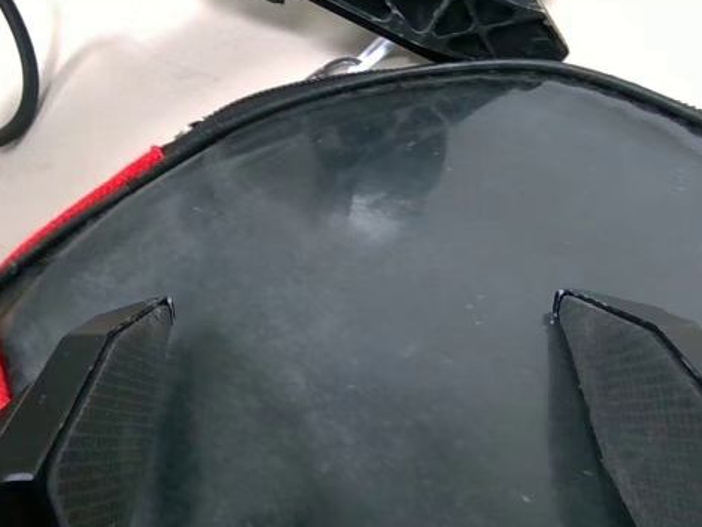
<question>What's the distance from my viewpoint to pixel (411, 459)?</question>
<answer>Around 0.098 m</answer>
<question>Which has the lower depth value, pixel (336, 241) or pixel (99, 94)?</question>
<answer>Pixel (336, 241)</answer>
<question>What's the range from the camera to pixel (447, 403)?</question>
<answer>Around 0.104 m</answer>
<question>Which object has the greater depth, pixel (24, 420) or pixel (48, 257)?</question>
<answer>Pixel (48, 257)</answer>
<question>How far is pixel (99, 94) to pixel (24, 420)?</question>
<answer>Around 0.153 m</answer>
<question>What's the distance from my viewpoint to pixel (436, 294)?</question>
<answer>Around 0.116 m</answer>
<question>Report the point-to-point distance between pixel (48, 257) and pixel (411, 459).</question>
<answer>Around 0.086 m</answer>
